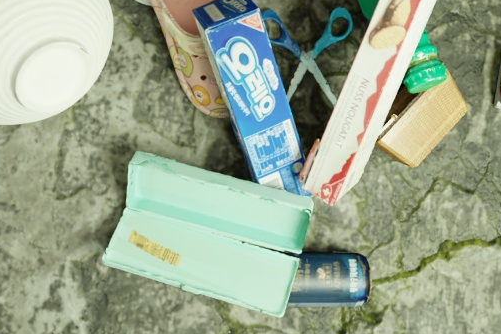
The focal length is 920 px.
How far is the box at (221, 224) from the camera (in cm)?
89.3
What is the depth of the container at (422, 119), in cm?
97.9
